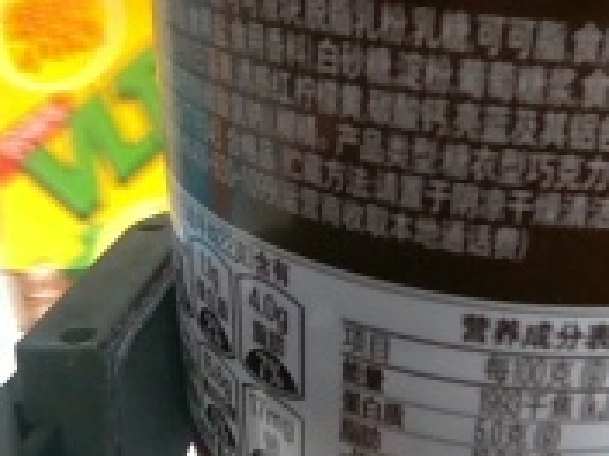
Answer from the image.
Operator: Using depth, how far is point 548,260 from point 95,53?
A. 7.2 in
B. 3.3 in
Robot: A.
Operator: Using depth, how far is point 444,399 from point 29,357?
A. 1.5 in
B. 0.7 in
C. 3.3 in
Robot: A.
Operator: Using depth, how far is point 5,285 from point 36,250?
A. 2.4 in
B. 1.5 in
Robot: B.
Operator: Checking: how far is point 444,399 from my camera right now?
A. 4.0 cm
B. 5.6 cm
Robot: B.
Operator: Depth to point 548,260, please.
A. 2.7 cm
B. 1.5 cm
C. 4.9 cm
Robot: C.
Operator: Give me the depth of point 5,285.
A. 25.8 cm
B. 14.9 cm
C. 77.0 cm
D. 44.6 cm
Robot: A.
